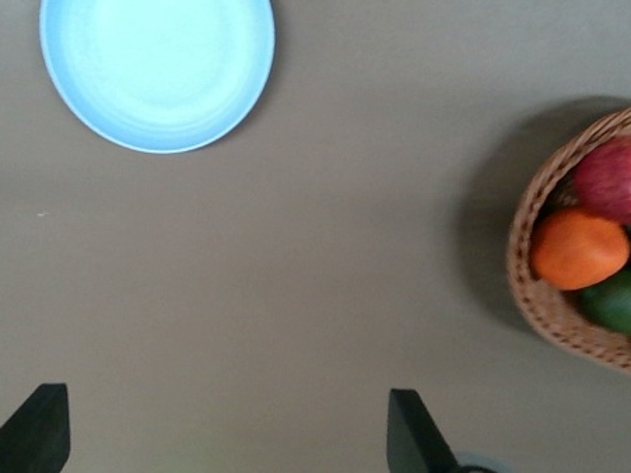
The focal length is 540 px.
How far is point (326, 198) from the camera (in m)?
0.526
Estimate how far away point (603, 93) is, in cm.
48.7
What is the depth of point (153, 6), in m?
0.468
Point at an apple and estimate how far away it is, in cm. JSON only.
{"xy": [630, 177], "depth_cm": 40.7}
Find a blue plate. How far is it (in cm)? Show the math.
Pixel: (157, 30)
Edges: (39, 31), (274, 31)
Size in pixels = 274 - 39 = 235 px
True size ≈ 20.1 cm
Depth = focal length · true size / size in pixels = 540 · 20.1 / 235 = 46.2 cm
